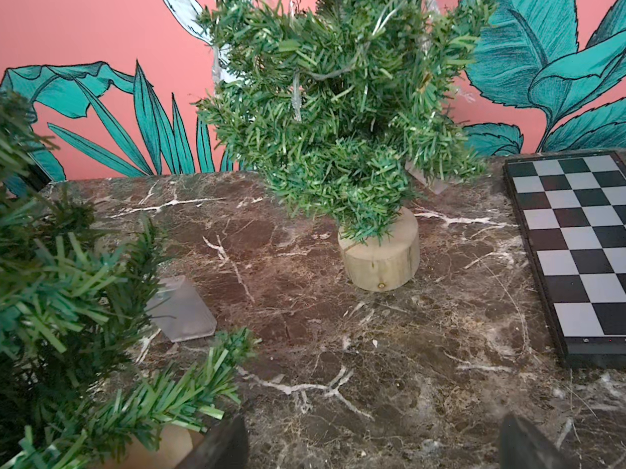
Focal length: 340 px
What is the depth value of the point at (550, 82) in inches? roughly 17.7 inches
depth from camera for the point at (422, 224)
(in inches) roughly 17.3 inches
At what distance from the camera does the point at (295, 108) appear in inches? roughly 10.5 inches
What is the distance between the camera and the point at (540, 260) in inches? roughly 12.5 inches
